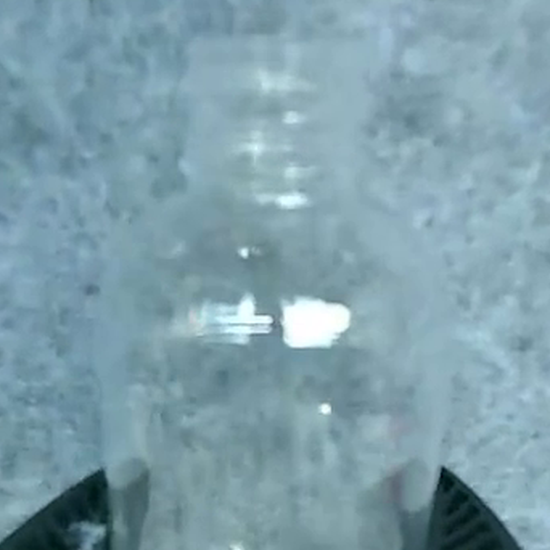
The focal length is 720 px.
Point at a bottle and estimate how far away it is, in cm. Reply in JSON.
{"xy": [275, 380], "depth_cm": 10.5}
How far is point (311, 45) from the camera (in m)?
0.09
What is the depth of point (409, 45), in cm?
8.9
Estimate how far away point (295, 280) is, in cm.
9.8
